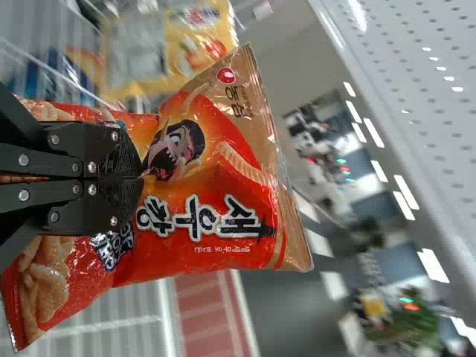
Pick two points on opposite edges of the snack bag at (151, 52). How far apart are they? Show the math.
Actual span ≈ 22.2 cm
Endpoints: (105, 60), (236, 39)
Span in the image = sqrt((236 - 105)^2 + (60 - 39)^2) = 133 px
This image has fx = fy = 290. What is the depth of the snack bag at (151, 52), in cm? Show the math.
Distance = focal length * actual span / span in the image = 290 * 22.2 / 133 = 48.4 cm
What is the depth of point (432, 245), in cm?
28.4
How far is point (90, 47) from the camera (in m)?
0.518
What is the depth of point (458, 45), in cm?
32.5
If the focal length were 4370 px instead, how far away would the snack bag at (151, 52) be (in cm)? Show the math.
Distance = focal length * actual span / span in the image = 4370 * 22.2 / 133 = 729.4 cm
